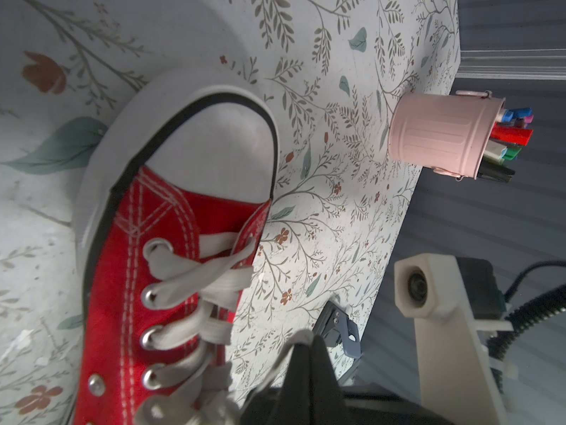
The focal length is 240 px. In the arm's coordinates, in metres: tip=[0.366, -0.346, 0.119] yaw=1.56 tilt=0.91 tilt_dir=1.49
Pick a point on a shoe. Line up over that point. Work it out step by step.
Shoe: at (172, 205)
Going straight down, the gripper lands at: (239, 293)
Offset right in the image: about -0.015 m
Offset up in the image: about 0.049 m
Image right, in the arm's axes = (cos(yaw), sin(yaw)) = (cos(1.56), sin(1.56)) = (0.011, 1.000)
Image up, in the arm's axes = (-sin(yaw), cos(yaw)) = (-1.000, 0.011)
Move = offset right * image right + offset up * image up = -0.015 * (0.011, 1.000) + 0.049 * (-1.000, 0.011) = (-0.049, -0.014) m
Target = tip + move = (0.366, -0.346) + (-0.049, -0.014) = (0.317, -0.360) m
Length of the move = sqrt((-0.049)^2 + (-0.014)^2) = 0.051 m
Lined up before the move (within 0.02 m)? 0.051 >= 0.02, so no
